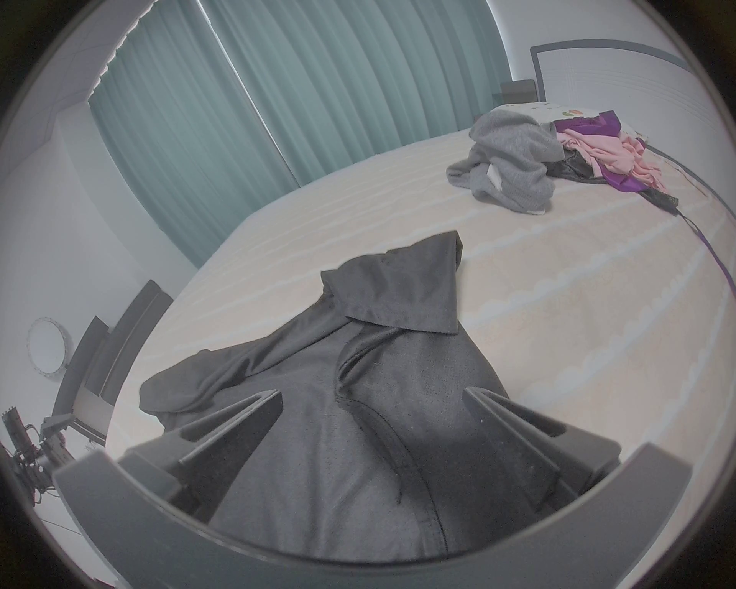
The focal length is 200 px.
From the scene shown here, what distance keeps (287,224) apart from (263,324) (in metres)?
0.390

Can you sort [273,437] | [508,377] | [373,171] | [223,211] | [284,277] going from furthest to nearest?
[223,211], [373,171], [284,277], [273,437], [508,377]

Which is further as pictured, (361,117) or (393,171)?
(361,117)

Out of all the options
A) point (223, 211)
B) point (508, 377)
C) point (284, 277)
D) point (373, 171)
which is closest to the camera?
point (508, 377)

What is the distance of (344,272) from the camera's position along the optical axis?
19.5 cm

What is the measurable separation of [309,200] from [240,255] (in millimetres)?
312

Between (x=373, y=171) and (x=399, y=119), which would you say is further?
(x=399, y=119)

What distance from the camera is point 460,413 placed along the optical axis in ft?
0.348

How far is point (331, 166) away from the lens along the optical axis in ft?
4.111

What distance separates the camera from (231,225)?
1.549m

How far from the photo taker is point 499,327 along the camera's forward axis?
5.41 inches

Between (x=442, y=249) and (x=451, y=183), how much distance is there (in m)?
0.270

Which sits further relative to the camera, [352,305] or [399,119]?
[399,119]

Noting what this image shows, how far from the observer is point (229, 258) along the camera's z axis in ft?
1.917

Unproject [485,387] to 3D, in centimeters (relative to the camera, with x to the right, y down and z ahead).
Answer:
(7.6, 5.9, 10.9)

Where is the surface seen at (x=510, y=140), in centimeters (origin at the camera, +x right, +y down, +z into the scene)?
(20.2, -21.8, 19.7)

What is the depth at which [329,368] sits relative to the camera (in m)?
0.166

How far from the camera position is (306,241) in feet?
1.275

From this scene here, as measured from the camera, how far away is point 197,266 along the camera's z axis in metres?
1.871

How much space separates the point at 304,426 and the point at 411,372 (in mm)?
95

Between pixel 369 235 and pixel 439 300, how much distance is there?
191 millimetres

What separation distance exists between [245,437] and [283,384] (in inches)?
4.56

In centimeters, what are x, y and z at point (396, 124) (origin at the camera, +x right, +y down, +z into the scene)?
(18.9, -111.7, 104.4)
